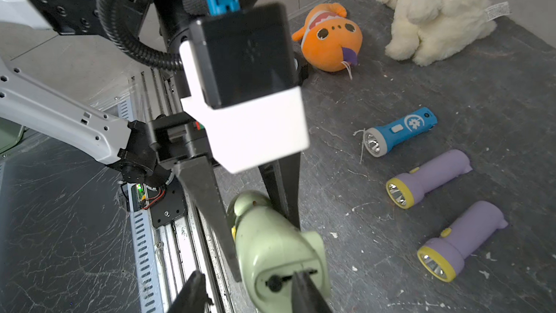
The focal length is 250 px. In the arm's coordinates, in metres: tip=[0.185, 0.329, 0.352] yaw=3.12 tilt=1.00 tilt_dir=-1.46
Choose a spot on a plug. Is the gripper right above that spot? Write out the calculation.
Plug: pixel (274, 284)
Going straight down, the gripper lands at: (259, 282)
Offset right in the picture ≈ 0.006 m
Offset up in the picture ≈ -0.001 m
Picture right, in the arm's axes = (cos(yaw), sin(yaw)) = (cos(3.12), sin(3.12)) = (-1.000, 0.022)
Picture up, in the arm's axes = (-sin(yaw), cos(yaw)) = (-0.022, -1.000)
Move = offset right × picture right + offset up × picture up = 0.006 × (-1.000, 0.022) + (-0.001) × (-0.022, -1.000) = (-0.006, 0.001) m
New position = tip + move = (0.185, 0.329) + (-0.006, 0.001) = (0.179, 0.330) m
Length of the move = √((-0.006)² + 0.001²) = 0.006 m
Lined up (within 0.02 m)? 0.006 < 0.02, so yes
